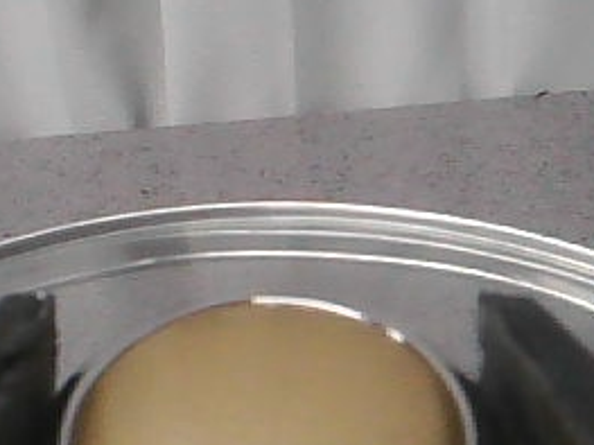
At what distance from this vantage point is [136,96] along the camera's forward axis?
2.173 feet

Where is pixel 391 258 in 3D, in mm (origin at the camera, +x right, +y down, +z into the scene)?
(20, 7, 238)

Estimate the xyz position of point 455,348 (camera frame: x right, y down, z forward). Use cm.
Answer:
(3.0, 2.4, 21.7)

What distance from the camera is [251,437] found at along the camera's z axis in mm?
113

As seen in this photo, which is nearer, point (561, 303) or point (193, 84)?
point (561, 303)

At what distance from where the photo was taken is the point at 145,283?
0.230m

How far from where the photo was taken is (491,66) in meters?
0.651

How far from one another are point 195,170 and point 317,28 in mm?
112

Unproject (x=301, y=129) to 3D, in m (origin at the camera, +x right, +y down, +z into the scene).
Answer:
(0.003, -0.054, 0.642)

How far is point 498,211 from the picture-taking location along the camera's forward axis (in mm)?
538

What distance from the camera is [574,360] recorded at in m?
0.101

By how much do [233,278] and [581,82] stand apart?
1.513ft

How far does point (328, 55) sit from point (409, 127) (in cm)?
6.5

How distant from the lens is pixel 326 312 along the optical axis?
0.415 ft

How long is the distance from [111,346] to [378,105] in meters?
0.551

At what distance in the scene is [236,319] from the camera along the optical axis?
12.6cm

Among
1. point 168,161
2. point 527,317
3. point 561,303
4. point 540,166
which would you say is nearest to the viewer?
point 527,317

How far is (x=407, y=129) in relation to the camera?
62.9cm

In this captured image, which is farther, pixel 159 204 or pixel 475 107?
pixel 475 107

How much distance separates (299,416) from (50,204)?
49.1 cm

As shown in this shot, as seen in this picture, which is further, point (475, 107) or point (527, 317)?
point (475, 107)

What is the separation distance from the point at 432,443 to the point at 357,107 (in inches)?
22.13

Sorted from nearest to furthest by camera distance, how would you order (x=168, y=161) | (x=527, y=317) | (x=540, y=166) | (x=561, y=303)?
(x=527, y=317), (x=561, y=303), (x=540, y=166), (x=168, y=161)
